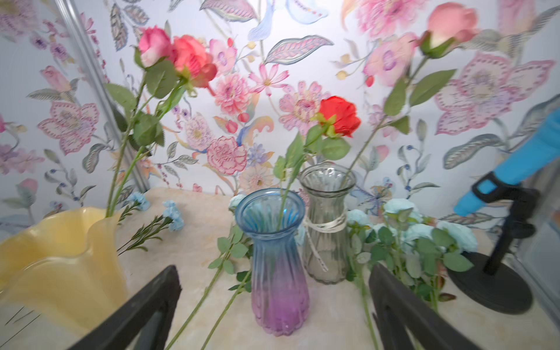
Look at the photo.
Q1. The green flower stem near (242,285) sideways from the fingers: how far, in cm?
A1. Left 6.6 centimetres.

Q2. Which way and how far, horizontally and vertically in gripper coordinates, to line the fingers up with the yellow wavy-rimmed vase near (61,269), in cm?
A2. Left 25.4 centimetres, down 11.7 centimetres.

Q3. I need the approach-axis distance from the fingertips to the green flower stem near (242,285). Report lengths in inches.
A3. 7.6 inches.

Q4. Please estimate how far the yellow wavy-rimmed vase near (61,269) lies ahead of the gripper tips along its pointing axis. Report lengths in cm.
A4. 9.3 centimetres.

